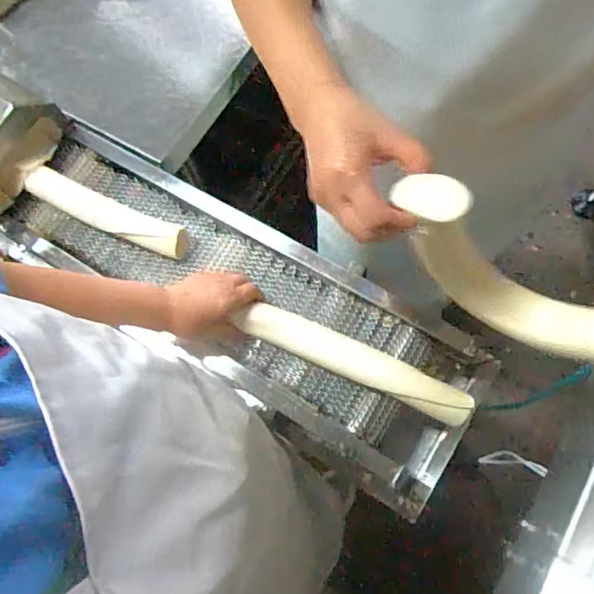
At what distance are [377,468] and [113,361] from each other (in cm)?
42.2

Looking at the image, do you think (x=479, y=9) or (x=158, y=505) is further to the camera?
(x=479, y=9)

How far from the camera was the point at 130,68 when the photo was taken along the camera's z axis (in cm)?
88.2

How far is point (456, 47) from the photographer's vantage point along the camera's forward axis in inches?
17.84

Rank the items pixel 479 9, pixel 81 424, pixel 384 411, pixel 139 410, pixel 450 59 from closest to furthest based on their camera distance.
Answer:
pixel 81 424
pixel 139 410
pixel 479 9
pixel 450 59
pixel 384 411

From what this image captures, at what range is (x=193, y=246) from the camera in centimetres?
73.9

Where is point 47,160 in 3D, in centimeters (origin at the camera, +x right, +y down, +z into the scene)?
(-39.0, -21.3, 78.8)

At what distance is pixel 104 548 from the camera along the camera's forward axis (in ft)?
0.77

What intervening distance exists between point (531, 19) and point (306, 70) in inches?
8.75

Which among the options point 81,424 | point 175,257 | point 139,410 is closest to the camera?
point 81,424

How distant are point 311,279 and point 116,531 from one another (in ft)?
1.62

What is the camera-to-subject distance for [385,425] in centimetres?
64.2

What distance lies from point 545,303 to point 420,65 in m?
0.25

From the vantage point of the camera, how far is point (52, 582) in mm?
213

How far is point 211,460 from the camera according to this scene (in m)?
0.35

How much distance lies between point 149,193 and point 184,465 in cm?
53.7

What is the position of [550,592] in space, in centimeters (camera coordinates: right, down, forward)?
(26.1, 30.4, 51.8)

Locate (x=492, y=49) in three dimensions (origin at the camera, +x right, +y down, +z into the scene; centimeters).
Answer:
(17.4, -22.0, 44.8)

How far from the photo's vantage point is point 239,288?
0.65 metres

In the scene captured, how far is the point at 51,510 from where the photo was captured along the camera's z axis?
227 mm

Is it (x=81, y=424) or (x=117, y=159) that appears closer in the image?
(x=81, y=424)

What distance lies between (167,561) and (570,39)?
505 mm
